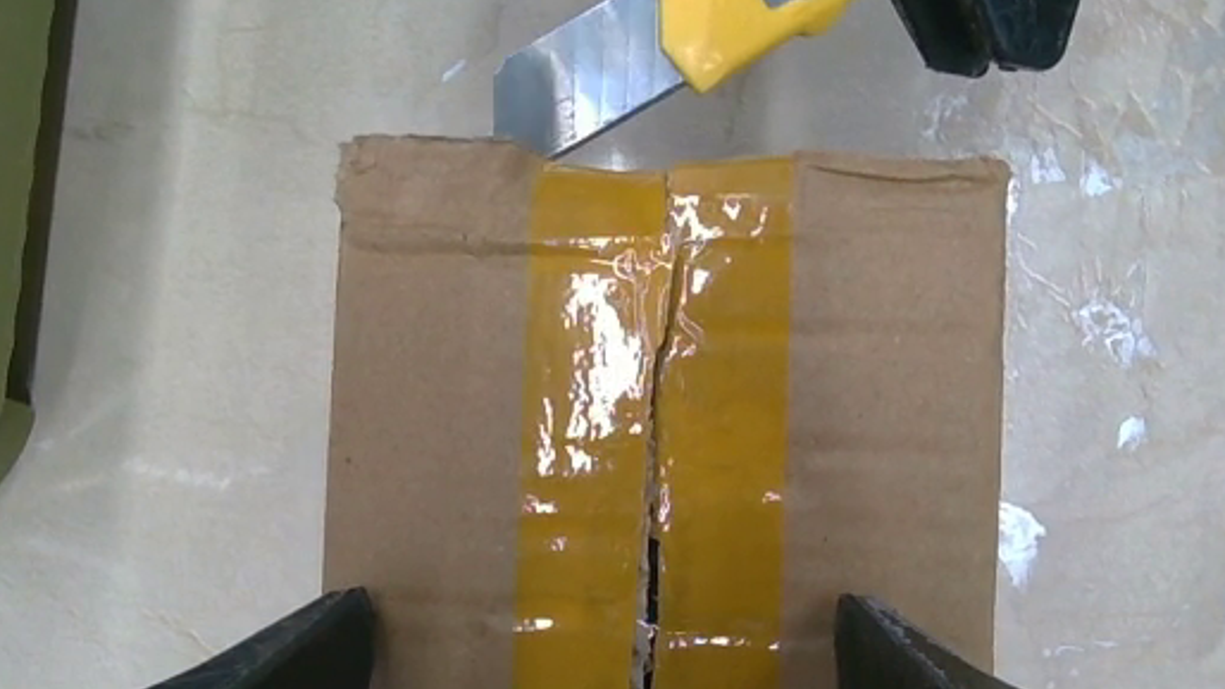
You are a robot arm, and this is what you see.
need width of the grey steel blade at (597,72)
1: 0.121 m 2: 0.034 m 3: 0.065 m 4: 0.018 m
4: 0.018 m
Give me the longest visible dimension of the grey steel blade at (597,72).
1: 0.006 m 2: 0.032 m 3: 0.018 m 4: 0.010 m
2: 0.032 m
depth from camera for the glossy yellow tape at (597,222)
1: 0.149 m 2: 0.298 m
1: 0.149 m
